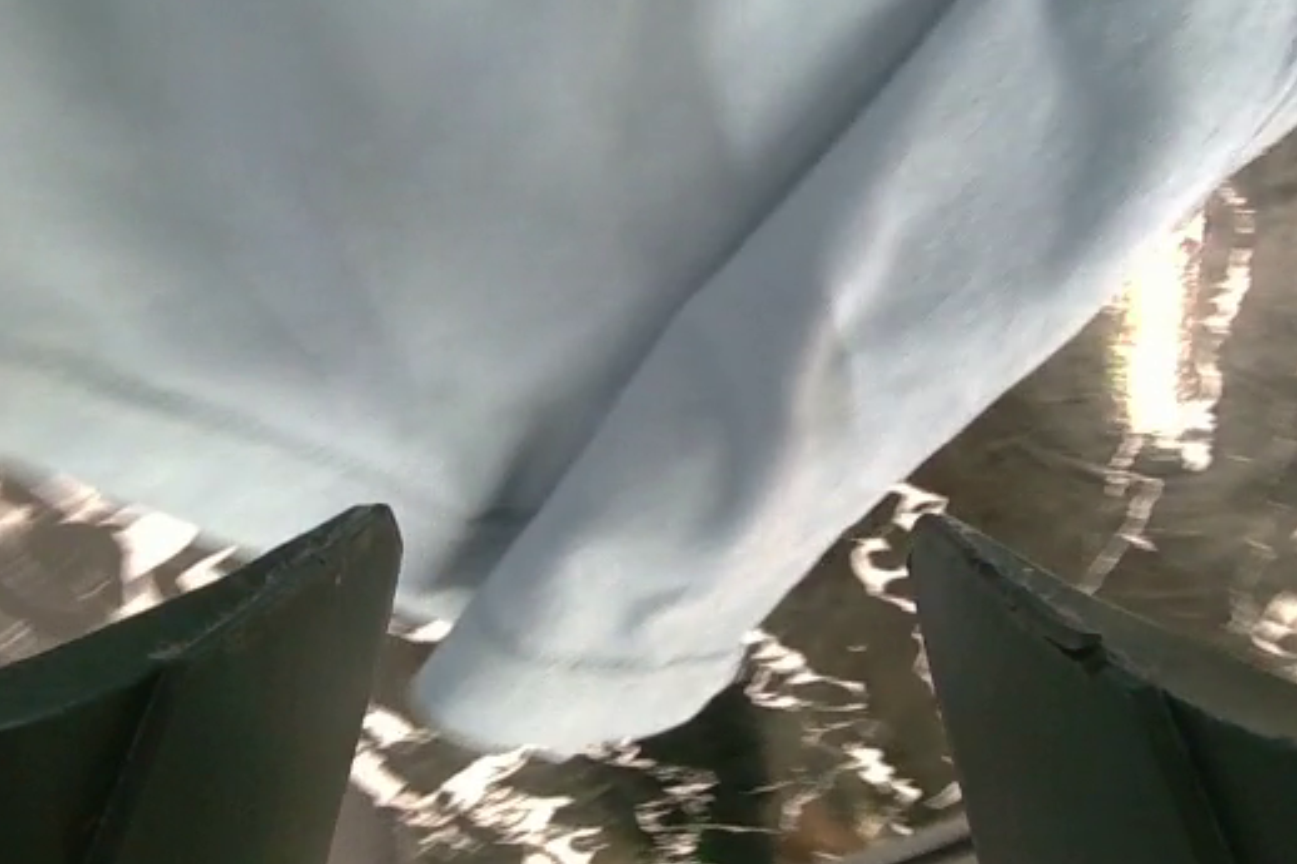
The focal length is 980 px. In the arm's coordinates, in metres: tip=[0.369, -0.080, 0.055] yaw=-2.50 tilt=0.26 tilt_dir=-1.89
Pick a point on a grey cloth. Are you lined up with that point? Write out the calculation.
Grey cloth: at (579, 179)
Where the gripper would land: (625, 434)
Gap right in the image ≈ -0.004 m
Gap up in the image ≈ 0.039 m
Image right, in the arm's axes = (cos(yaw), sin(yaw)) = (cos(-2.50), sin(-2.50)) = (-0.801, -0.598)
Image up, in the arm's axes = (-sin(yaw), cos(yaw)) = (0.598, -0.801)
Move = gap right × image right + gap up × image up = -0.004 × (-0.801, -0.598) + 0.039 × (0.598, -0.801) = (0.027, -0.029) m
Target = tip + move = (0.369, -0.080) + (0.027, -0.029) = (0.396, -0.109) m
Length of the move = √(0.027² + (-0.029)²) = 0.040 m
Lined up (within 0.02 m)? 0.040 ≥ 0.02, so no
